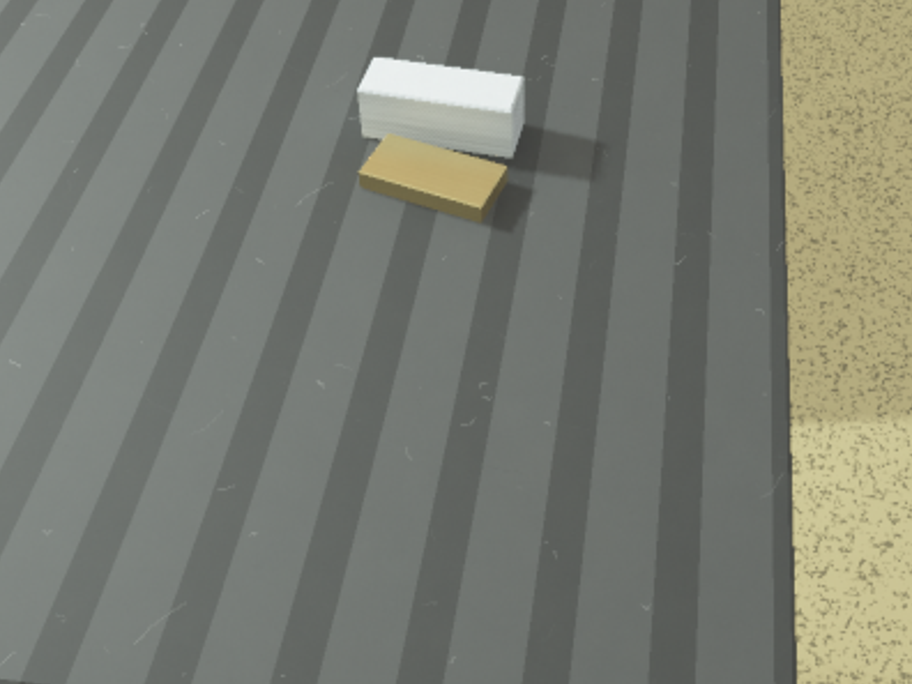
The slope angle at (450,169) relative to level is 0 deg.
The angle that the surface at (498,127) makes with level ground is 90 deg.
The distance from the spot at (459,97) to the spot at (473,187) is 50 millimetres.
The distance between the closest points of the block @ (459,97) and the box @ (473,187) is 5 millimetres.
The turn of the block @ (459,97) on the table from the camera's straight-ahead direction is 73 deg.
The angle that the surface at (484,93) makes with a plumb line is 89 deg.
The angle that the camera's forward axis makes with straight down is 40 deg.
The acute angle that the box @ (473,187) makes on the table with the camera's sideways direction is 25 deg.
